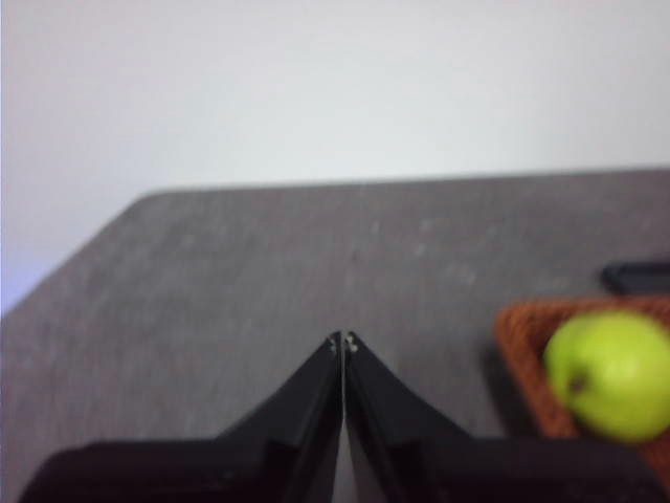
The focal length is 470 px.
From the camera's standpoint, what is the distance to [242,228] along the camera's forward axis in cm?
62.6

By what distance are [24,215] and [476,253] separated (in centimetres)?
72.7

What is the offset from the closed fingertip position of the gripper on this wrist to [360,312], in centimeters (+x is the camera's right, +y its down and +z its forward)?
(1.6, 2.9, 30.8)

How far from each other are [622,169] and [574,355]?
2.111 ft

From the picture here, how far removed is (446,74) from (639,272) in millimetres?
396

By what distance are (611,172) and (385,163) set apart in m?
0.364

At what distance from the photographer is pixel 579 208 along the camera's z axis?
0.642 meters

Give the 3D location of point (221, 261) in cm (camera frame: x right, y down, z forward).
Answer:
(-13.9, 1.0, 54.4)

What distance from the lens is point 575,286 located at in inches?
18.29

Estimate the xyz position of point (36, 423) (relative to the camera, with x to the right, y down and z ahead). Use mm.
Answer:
(-214, 120, 333)

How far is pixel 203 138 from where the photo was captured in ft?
2.445

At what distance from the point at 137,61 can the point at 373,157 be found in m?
0.375

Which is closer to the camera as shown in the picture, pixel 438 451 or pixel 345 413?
pixel 438 451

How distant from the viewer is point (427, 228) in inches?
23.68

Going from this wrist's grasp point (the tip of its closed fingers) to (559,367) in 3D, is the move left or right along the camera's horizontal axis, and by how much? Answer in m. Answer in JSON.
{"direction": "right", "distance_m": 0.121}

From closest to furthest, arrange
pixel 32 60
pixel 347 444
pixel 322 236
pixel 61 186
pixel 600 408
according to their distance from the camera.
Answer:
pixel 600 408
pixel 347 444
pixel 322 236
pixel 32 60
pixel 61 186

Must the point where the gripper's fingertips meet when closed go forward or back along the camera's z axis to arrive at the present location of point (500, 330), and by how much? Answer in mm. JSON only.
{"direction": "forward", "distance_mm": 170}

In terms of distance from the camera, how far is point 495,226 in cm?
59.6

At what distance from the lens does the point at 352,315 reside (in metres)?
0.436

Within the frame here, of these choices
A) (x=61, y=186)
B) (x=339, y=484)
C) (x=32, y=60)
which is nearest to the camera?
(x=339, y=484)

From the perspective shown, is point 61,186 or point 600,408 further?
point 61,186

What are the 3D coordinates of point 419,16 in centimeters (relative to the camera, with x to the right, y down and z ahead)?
(10.8, -33.5, 67.8)

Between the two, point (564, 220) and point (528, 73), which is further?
point (528, 73)

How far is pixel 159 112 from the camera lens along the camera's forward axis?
0.725 m

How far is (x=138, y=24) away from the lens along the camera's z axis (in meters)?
0.671

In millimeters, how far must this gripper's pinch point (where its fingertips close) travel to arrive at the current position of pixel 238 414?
231

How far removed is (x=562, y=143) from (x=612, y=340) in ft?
1.941
